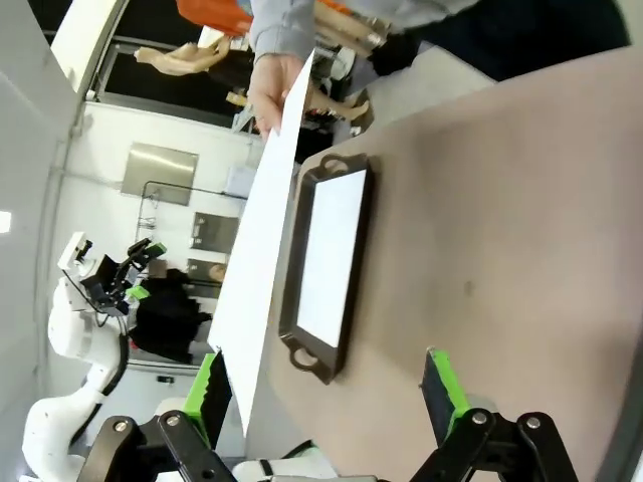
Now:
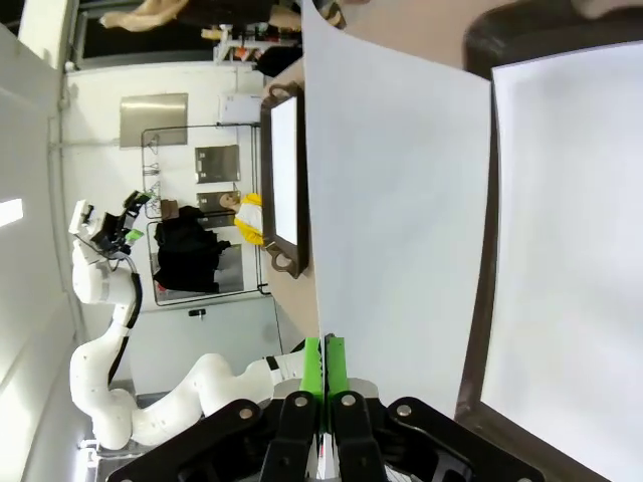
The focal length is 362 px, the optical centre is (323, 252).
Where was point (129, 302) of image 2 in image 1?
[110, 366]
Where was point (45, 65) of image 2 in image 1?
[68, 86]
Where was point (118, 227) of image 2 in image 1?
[116, 277]
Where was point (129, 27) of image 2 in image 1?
[160, 68]
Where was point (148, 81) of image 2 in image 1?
[162, 133]
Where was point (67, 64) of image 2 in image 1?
[89, 92]
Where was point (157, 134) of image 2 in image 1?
[160, 188]
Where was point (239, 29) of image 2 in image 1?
hidden
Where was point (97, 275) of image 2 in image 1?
[80, 326]
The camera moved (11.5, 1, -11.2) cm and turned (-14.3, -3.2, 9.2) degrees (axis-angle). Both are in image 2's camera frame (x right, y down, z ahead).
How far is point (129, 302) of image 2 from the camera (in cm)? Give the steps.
In image 1: (110, 366)
Lens distortion: too large to triangulate
Estimated depth ≈ 83.7 cm
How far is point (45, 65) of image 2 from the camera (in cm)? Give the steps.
In image 1: (68, 86)
Lens distortion: too large to triangulate
Estimated depth ≈ 270.0 cm
